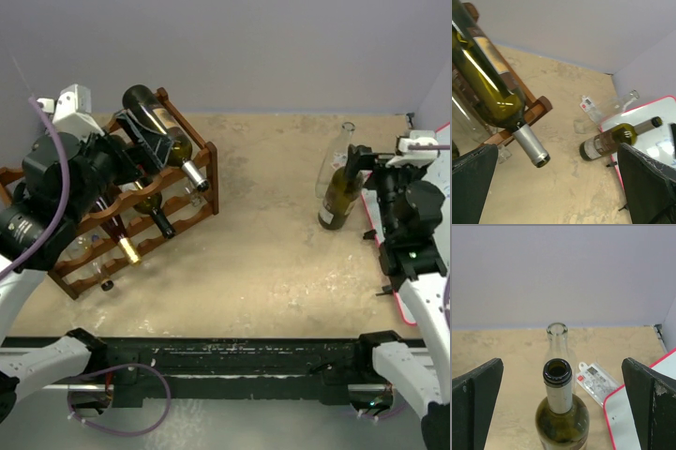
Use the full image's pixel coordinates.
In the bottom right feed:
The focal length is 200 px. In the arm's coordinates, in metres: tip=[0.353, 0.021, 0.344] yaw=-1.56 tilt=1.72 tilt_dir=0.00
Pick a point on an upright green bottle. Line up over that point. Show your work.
Upright green bottle: at (558, 386)
Where the gripper would land: (571, 439)
Gap right in the image ≈ -0.008 m
Gap up in the image ≈ 0.015 m
Image right, in the arm's axes = (cos(yaw), sin(yaw)) = (cos(-1.56), sin(-1.56)) = (0.011, -1.000)
Image up, in the arm's axes = (-sin(yaw), cos(yaw)) = (1.000, 0.011)
Move = gap right * image right + gap up * image up = -0.008 * (0.011, -1.000) + 0.015 * (1.000, 0.011) = (0.015, 0.008) m
Target = tip + move = (0.353, 0.021) + (0.015, 0.008) = (0.368, 0.029) m
Length of the move = sqrt(0.015^2 + 0.008^2) = 0.017 m
Lined up before moving (within 0.02 m)? 0.017 < 0.02, so yes
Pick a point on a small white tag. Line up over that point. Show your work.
Small white tag: at (595, 380)
Where the gripper would land: (571, 439)
Gap right in the image ≈ 0.058 m
Gap up in the image ≈ 0.214 m
Image right, in the arm's axes = (cos(yaw), sin(yaw)) = (cos(-1.56), sin(-1.56)) = (0.011, -1.000)
Image up, in the arm's axes = (-sin(yaw), cos(yaw)) = (1.000, 0.011)
Move = gap right * image right + gap up * image up = 0.058 * (0.011, -1.000) + 0.214 * (1.000, 0.011) = (0.215, -0.056) m
Target = tip + move = (0.353, 0.021) + (0.215, -0.056) = (0.568, -0.035) m
Length of the move = sqrt(0.215^2 + (-0.056)^2) = 0.222 m
Lined up before moving (within 0.02 m)? 0.222 >= 0.02, so no
